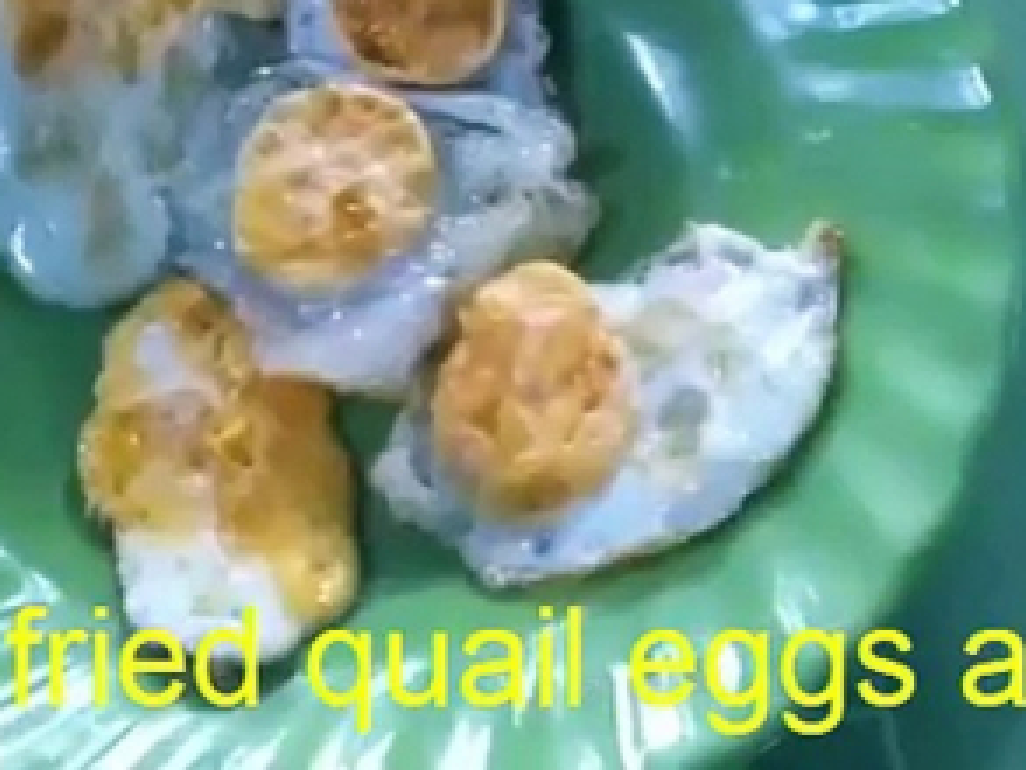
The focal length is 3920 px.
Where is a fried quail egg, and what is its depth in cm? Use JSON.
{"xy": [614, 404], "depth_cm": 49.5}
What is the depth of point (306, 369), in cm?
50.8
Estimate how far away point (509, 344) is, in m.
0.50
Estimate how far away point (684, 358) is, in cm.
50.2
